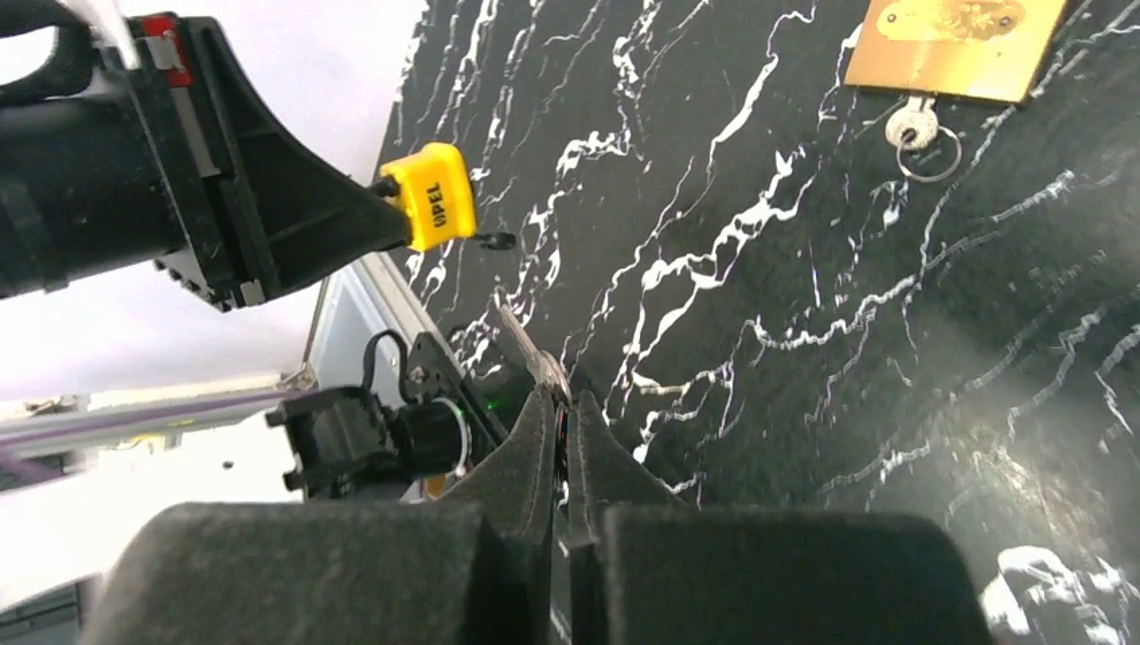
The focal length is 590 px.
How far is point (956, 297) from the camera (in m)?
0.23
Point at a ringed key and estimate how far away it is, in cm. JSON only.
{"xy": [916, 129], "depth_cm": 23.4}
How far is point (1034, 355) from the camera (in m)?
0.22
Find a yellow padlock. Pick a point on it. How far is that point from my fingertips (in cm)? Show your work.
Where the fingertips would meet: pixel (540, 397), depth: about 14.9 cm
Yellow padlock: pixel (429, 196), depth: about 29.1 cm
Ahead = object depth - fingertip depth = 29.1 - 14.9 = 14.2 cm
Right of the fingertips: about -6.3 cm
Down from the fingertips: about -8.3 cm
Total distance = sqrt(ahead^2 + right^2 + down^2) = sqrt(14.2^2 + (-6.3)^2 + (-8.3)^2) = 17.6 cm
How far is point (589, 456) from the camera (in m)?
0.10
